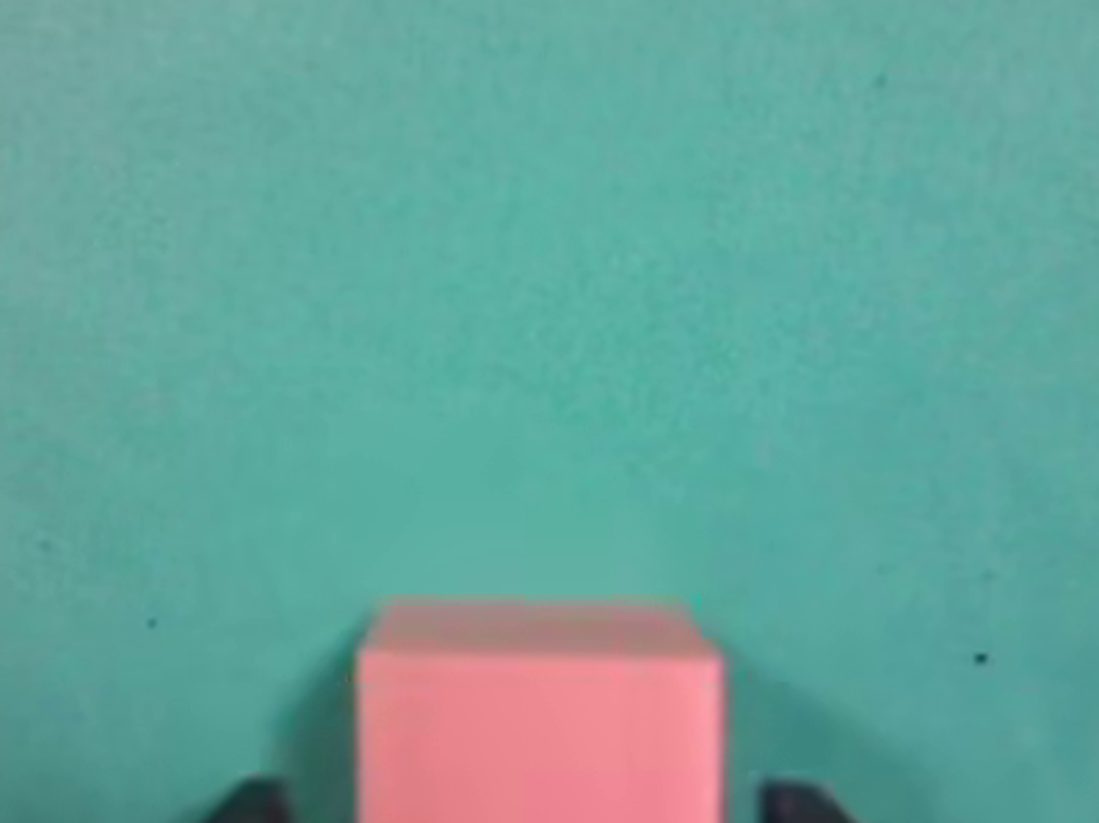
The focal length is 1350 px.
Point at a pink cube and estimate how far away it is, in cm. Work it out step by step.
Location: (539, 813)
Endpoints: (354, 817), (724, 817)
Size in pixels = 724 - 354 = 370 px
True size ≈ 3.2 cm
Distance from the camera = focal length × true size / size in pixels = 1350 × 3.2 / 370 = 11.7 cm
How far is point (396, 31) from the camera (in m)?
0.143
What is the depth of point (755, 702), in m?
0.148
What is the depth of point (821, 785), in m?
0.148
